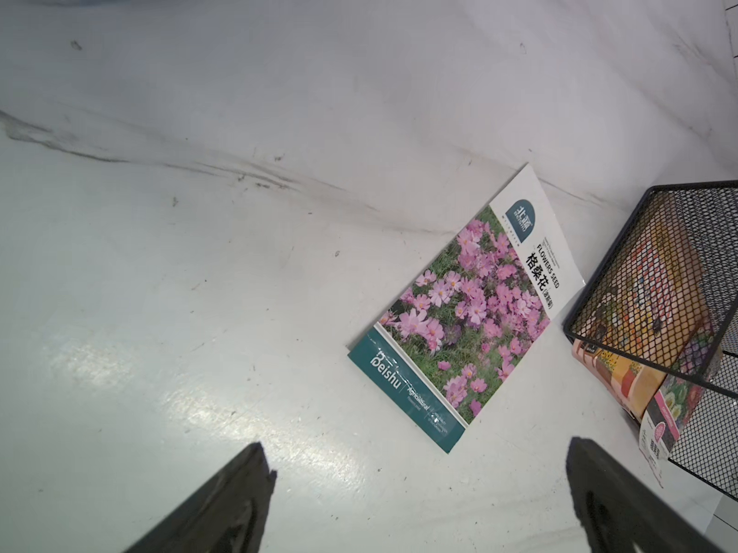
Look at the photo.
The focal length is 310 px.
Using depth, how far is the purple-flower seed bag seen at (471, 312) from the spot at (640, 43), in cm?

26.1 centimetres.

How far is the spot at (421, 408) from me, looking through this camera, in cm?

21.9 centimetres.

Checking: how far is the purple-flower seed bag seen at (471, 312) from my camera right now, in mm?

219 millimetres.

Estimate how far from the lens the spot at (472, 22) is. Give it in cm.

17.8 centimetres.

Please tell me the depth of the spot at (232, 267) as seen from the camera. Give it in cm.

15.8 centimetres.

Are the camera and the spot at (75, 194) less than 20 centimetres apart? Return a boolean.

True

